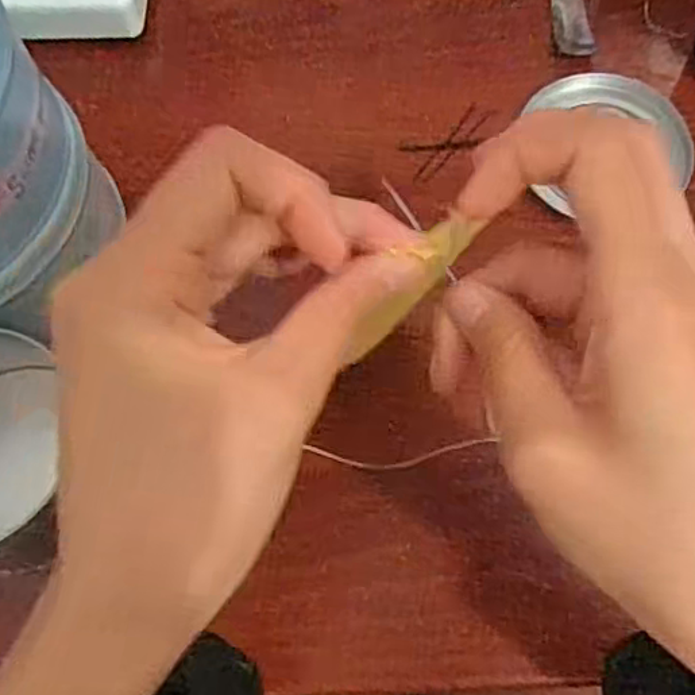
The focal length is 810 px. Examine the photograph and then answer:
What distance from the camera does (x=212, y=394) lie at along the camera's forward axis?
0.617 feet

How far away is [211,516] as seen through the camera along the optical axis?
0.628 ft

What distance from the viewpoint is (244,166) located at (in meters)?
0.189

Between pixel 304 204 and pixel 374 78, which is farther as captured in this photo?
pixel 374 78

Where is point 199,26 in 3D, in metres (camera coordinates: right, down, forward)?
(-0.084, -0.184, 0.463)

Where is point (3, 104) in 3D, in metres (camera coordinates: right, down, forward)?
(-0.119, -0.085, 0.288)

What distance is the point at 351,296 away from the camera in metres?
0.208

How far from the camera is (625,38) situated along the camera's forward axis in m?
0.436

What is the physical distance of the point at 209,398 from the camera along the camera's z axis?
0.616 ft

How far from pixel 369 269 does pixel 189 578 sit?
0.086 m

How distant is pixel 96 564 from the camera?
198mm

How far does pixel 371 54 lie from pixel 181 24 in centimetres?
11.2

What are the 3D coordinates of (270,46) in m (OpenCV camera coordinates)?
(-0.045, -0.178, 0.475)

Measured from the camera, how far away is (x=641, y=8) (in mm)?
438

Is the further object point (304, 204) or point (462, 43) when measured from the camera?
point (462, 43)

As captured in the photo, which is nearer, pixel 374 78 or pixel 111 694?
pixel 111 694

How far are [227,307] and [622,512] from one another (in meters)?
0.127

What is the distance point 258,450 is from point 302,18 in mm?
362

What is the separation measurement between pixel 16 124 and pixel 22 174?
21mm

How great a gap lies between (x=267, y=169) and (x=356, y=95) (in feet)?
1.034

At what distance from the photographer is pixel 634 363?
0.564ft
